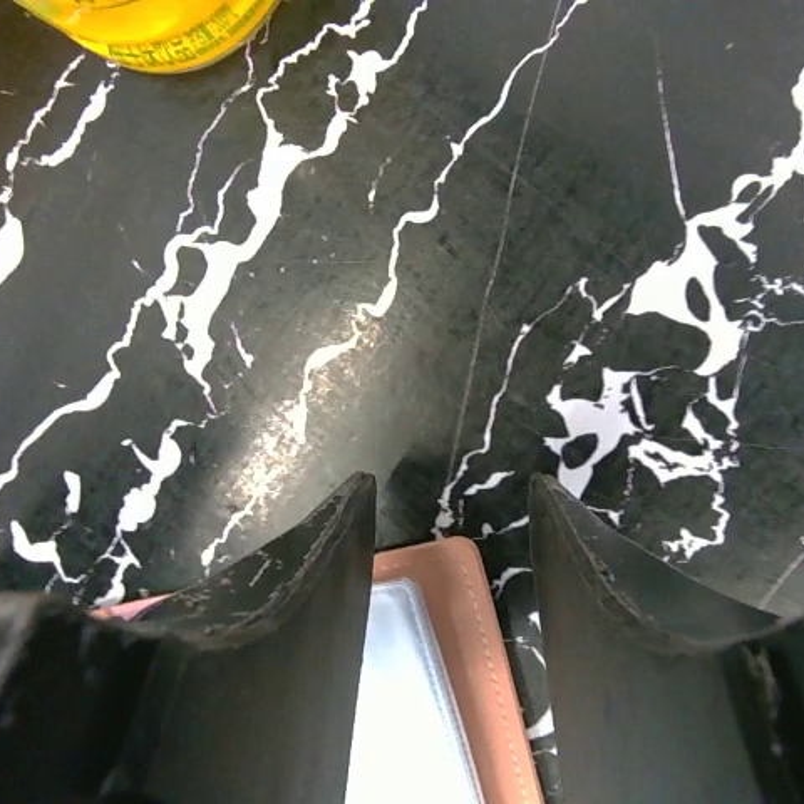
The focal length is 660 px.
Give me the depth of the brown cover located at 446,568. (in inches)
About 6.2 inches
